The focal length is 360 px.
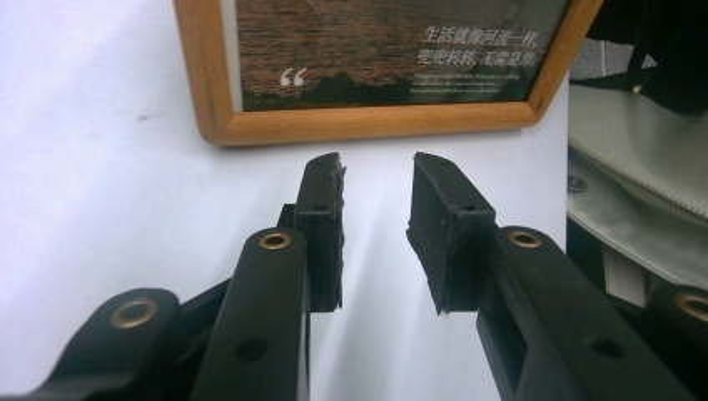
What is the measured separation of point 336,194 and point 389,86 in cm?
8.8

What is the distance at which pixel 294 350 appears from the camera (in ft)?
0.171

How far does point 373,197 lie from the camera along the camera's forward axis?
0.166 meters

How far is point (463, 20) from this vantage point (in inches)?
5.80

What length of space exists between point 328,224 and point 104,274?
0.098 metres

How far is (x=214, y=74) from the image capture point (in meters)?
0.133

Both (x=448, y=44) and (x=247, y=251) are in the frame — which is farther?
(x=448, y=44)

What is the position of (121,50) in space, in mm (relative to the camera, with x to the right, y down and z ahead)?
(-110, -71, 170)

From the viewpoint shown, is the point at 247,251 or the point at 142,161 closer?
the point at 247,251

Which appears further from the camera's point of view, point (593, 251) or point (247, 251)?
point (593, 251)

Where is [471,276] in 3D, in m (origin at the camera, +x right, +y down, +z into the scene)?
(0.027, 0.018, 0.085)

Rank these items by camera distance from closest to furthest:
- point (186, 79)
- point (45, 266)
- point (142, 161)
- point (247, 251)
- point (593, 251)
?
point (247, 251) < point (45, 266) < point (142, 161) < point (186, 79) < point (593, 251)

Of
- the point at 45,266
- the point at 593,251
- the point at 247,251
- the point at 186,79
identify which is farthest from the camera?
the point at 593,251

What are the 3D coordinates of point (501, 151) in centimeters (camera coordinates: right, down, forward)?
(8.0, -2.7, 19.5)

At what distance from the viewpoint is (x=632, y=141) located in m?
0.265

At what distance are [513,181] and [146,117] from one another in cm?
17.8

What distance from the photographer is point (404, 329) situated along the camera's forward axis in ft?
0.469

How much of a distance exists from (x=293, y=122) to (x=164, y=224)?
0.065 m

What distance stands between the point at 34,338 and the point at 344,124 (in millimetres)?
134

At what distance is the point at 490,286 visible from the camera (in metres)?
0.080

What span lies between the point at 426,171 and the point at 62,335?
0.421 ft

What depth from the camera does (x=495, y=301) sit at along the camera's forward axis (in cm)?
7.8

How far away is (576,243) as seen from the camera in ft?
0.764
